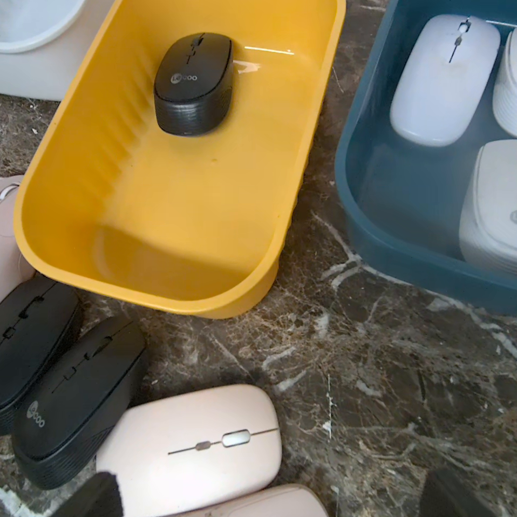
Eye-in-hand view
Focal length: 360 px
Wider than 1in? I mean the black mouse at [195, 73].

Yep

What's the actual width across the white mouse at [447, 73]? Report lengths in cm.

5.5cm

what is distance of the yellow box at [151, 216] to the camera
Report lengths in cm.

27.5cm

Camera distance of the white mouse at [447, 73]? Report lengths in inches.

10.0in

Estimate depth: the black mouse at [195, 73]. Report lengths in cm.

27.2cm

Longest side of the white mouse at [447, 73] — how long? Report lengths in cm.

10.2cm

